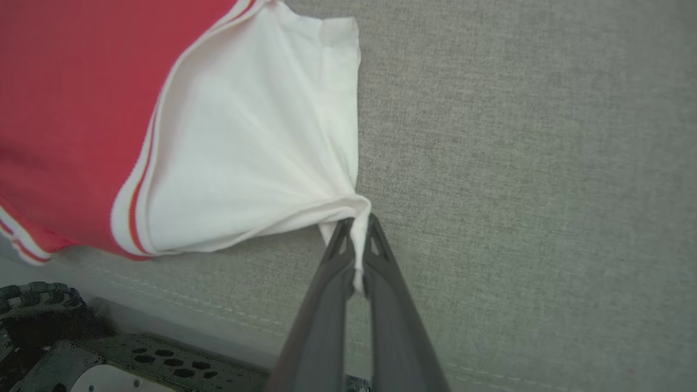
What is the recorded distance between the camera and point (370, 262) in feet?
0.26

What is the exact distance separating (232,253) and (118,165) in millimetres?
70

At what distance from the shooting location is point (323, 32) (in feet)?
0.40

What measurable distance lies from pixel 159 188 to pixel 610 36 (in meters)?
0.22

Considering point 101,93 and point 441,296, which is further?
point 101,93

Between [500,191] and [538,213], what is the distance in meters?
0.02

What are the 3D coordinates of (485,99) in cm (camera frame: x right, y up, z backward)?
(6.2, 4.3, -11.9)

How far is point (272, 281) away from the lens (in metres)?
0.12

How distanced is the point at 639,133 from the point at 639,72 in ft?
0.10

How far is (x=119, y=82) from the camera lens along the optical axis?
0.14 meters

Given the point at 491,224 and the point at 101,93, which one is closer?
the point at 491,224

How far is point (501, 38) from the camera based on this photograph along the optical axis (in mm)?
124

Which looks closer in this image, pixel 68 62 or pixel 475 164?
pixel 475 164

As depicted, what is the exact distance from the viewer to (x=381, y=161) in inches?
4.72

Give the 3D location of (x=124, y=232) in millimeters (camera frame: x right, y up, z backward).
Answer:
(-101, -17, -120)

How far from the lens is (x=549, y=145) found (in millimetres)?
113

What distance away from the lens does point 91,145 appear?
0.435 ft

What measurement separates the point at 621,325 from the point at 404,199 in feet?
0.33

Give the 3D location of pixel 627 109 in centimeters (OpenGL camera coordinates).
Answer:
(12.4, 3.8, -11.2)

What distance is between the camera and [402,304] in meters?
0.07

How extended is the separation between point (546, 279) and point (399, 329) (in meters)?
0.08
